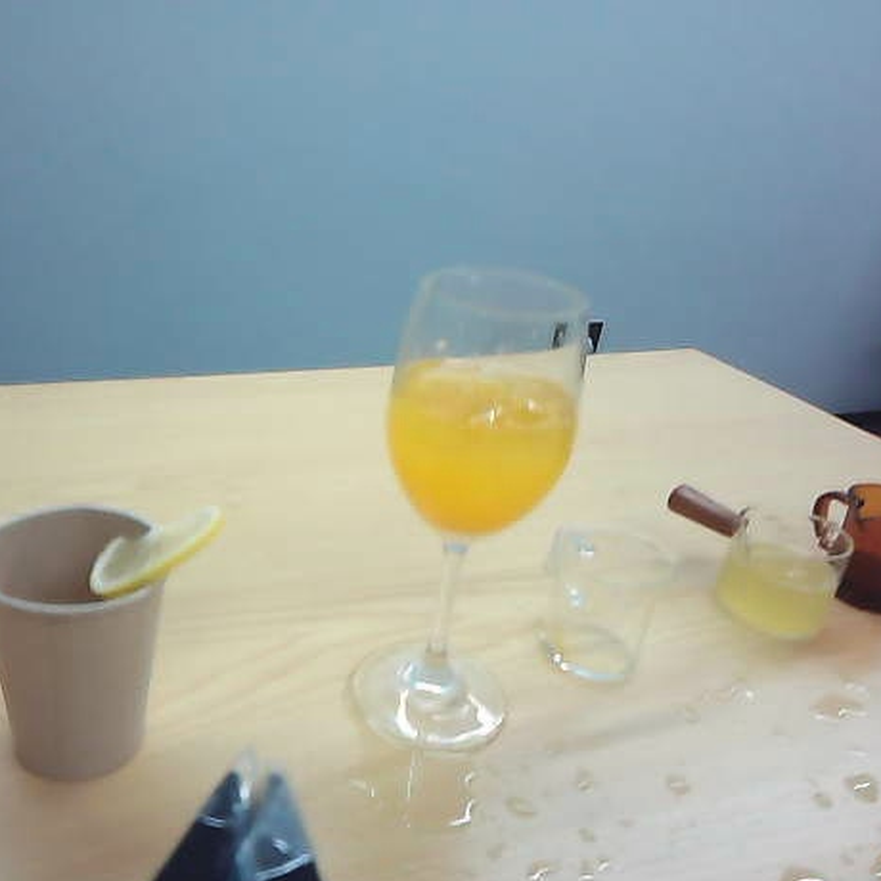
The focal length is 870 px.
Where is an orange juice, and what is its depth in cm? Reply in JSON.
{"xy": [477, 429], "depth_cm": 32.5}
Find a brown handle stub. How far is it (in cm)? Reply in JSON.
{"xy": [690, 502], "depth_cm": 54.1}
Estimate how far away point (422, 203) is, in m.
2.038
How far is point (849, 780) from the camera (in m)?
0.396
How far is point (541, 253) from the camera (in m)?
2.232
